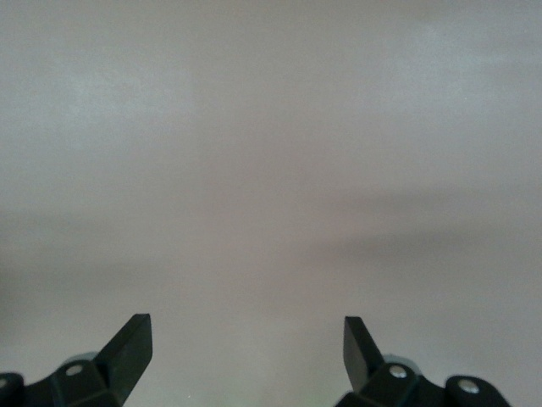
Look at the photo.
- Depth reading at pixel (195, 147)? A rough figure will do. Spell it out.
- fifty-one centimetres
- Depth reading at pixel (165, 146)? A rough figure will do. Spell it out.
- fifty-one centimetres
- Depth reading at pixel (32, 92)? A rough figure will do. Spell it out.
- forty-eight centimetres
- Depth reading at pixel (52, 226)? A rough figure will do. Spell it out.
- fifty-two centimetres
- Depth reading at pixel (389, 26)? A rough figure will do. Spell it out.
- forty-eight centimetres
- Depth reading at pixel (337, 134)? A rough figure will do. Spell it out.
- fifty-one centimetres
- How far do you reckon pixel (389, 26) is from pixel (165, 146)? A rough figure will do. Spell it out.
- thirty-eight centimetres
